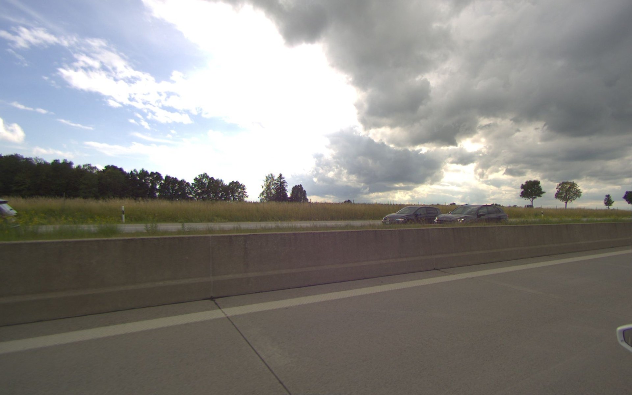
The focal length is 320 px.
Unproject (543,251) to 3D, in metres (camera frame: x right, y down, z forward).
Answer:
(6.90, 1.52, 9.93)

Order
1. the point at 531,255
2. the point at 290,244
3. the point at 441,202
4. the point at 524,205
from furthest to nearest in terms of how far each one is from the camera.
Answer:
the point at 524,205
the point at 441,202
the point at 531,255
the point at 290,244

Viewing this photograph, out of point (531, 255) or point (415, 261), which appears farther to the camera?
point (531, 255)

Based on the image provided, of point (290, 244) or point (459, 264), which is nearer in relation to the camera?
point (290, 244)

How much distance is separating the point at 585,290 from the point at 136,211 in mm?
26084

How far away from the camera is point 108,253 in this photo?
4.29 meters

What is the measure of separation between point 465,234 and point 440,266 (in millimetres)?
1365

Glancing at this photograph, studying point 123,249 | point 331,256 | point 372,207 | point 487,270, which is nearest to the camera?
point 123,249

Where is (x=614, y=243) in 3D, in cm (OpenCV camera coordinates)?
(1144, 161, 1255)

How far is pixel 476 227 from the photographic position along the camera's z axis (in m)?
8.50

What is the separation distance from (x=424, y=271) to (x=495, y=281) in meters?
1.32

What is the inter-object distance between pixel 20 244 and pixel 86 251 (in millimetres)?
658

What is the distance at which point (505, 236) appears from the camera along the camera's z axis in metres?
9.15

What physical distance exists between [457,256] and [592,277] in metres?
2.55

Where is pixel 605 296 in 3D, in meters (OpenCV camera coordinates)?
(4.66, 1.51, 5.27)

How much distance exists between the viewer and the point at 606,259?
28.8 feet

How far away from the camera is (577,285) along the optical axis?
19.3 feet

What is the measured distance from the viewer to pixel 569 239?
1098 centimetres

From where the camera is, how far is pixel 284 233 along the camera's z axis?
18.6 ft

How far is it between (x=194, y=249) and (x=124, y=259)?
91cm

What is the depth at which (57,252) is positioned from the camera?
405 centimetres

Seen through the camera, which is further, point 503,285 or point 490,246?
point 490,246

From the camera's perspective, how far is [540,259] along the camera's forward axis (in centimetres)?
855
